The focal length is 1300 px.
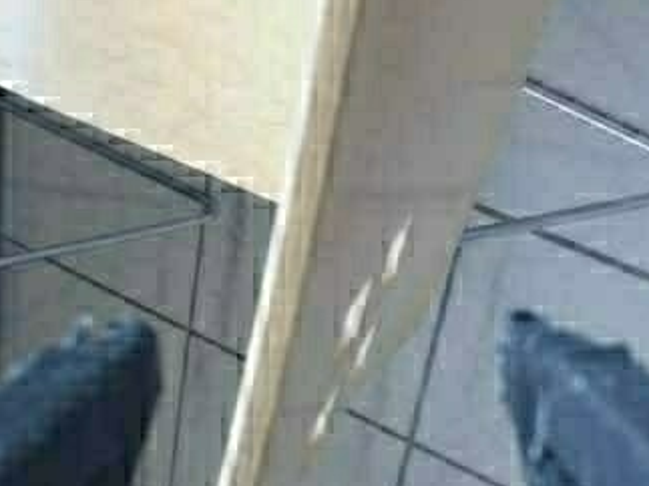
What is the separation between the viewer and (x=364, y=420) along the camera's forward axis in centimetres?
135.2

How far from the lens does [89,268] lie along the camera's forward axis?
145.9 cm

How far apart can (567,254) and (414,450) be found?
0.293 m

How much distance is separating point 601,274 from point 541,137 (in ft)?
0.446

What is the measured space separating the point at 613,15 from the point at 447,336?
1.187 ft

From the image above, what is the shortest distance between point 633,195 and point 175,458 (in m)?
0.659

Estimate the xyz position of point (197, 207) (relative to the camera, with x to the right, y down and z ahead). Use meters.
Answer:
(-0.131, -0.036, 1.344)

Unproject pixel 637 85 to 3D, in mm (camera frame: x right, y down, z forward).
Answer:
(264, -133, 1081)

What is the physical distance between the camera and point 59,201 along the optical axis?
4.767 feet

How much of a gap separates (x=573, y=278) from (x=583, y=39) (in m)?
0.221

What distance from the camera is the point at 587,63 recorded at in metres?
1.096

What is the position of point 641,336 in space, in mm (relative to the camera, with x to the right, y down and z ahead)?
(288, 85, 1160)

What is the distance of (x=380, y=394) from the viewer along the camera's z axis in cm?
133.1

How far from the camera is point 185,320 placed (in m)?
1.408

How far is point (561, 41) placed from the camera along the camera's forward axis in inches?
43.25

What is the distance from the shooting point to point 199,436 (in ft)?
4.806

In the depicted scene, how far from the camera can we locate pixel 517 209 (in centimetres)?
117.8
